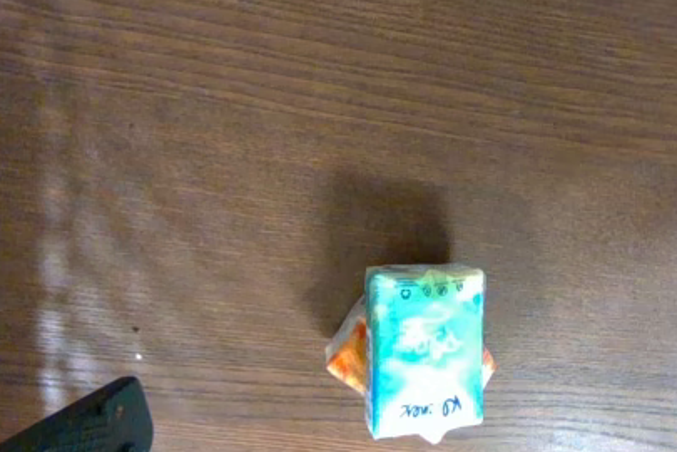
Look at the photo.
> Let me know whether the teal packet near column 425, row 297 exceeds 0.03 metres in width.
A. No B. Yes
B
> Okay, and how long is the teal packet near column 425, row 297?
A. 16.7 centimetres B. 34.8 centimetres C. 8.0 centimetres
C
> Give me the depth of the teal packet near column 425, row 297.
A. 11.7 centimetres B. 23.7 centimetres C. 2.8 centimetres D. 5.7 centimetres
B
